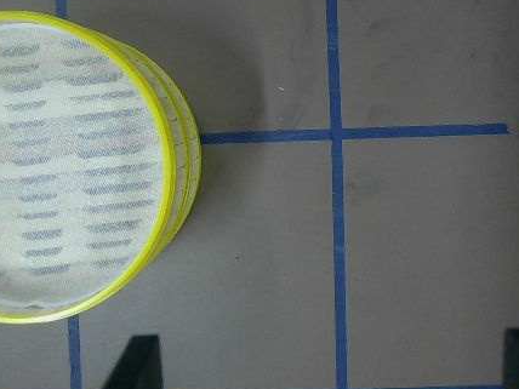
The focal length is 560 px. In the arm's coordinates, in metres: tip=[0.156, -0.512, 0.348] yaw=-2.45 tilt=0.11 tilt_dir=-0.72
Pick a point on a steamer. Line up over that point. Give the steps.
Steamer: pixel (35, 161)
Where the gripper would land: (308, 207)
Offset right in the image ≈ -0.205 m
Offset up in the image ≈ 0.047 m
Image right, in the arm's axes = (cos(yaw), sin(yaw)) = (cos(-2.45), sin(-2.45)) = (-0.770, -0.638)
Image up, in the arm's axes = (-sin(yaw), cos(yaw)) = (0.638, -0.770)
Move = offset right × image right + offset up × image up = -0.205 × (-0.770, -0.638) + 0.047 × (0.638, -0.770) = (0.188, 0.095) m
New position = tip + move = (0.156, -0.512) + (0.188, 0.095) = (0.344, -0.417) m
Length of the move = √(0.188² + 0.095²) = 0.211 m
Lined up to begin with (within 0.02 m)? 0.211 ≥ 0.02, so no
